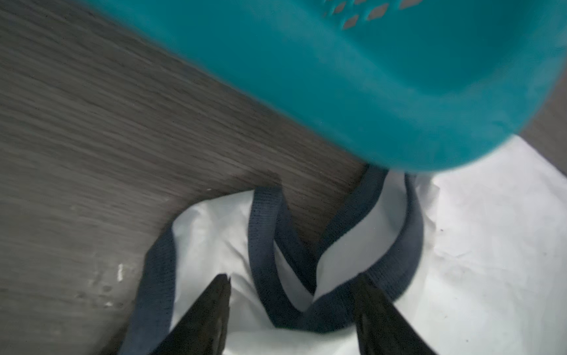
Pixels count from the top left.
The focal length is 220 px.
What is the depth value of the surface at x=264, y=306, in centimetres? 13 centimetres.
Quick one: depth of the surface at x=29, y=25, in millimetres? 95 millimetres.
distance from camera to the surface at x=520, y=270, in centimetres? 23 centimetres.
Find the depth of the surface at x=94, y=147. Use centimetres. 11 centimetres.
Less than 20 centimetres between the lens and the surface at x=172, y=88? Yes.
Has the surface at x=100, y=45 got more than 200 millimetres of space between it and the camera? No.
